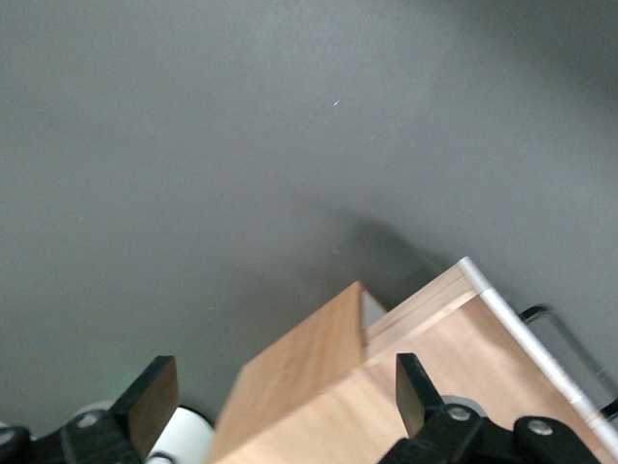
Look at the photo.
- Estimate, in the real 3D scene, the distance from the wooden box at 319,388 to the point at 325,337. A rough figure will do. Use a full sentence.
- The distance from the wooden box at 319,388 to the point at 325,337 is 10 cm.
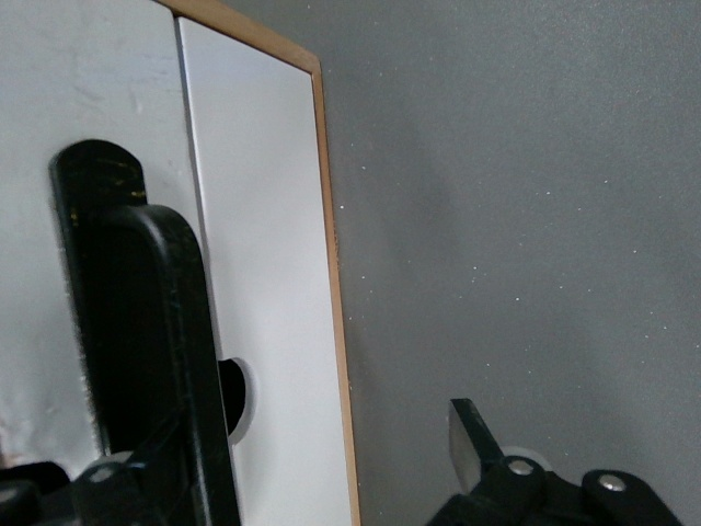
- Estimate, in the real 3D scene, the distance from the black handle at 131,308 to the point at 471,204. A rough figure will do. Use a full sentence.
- The distance from the black handle at 131,308 to the point at 471,204 is 18 cm.
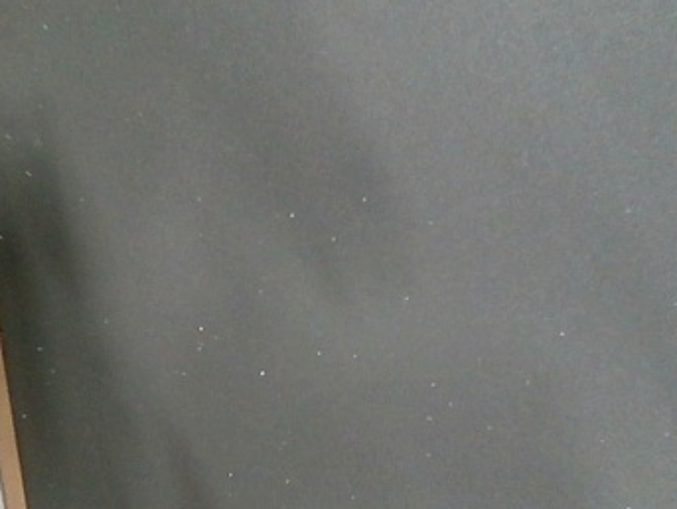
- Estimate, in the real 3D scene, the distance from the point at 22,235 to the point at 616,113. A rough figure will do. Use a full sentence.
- The distance from the point at 22,235 to the point at 616,113 is 22 cm.
